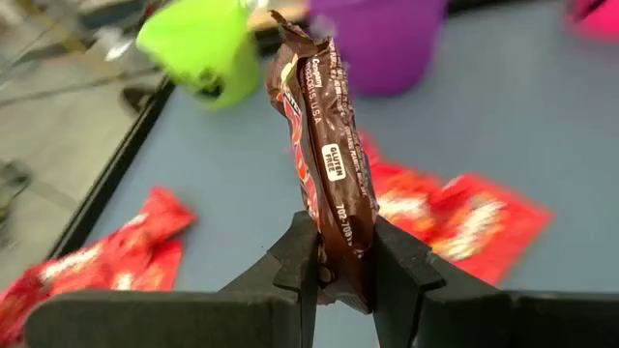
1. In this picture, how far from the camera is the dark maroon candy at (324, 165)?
88 millimetres from the camera.
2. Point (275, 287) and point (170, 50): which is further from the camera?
Point (170, 50) is farther.
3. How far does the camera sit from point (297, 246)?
I'd estimate 78 millimetres.
